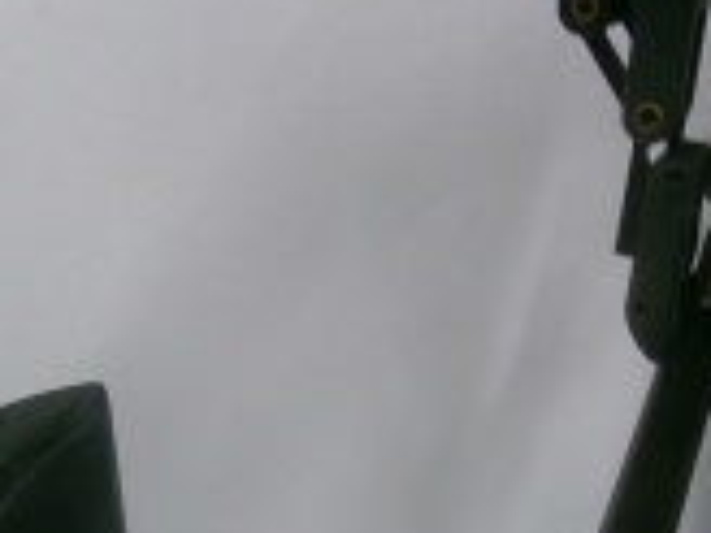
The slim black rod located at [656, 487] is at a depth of 14 centimetres.
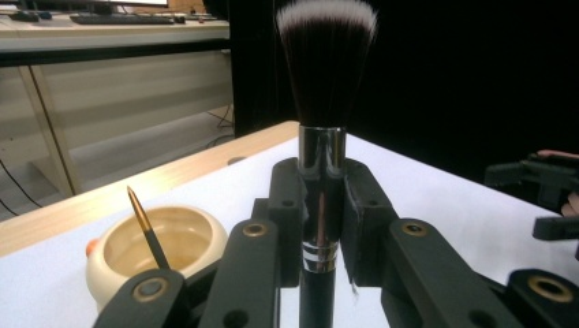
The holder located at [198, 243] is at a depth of 26 centimetres.
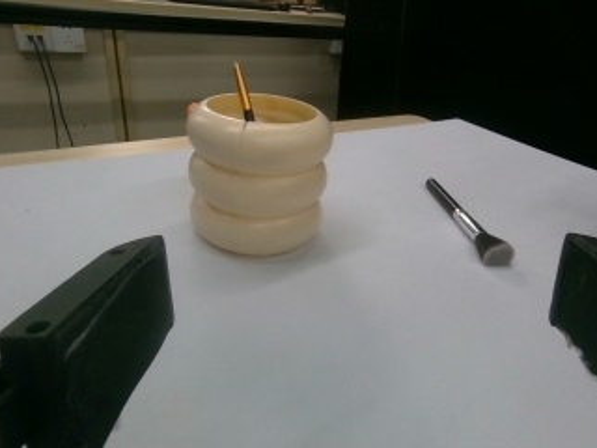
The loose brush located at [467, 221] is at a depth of 36 centimetres.
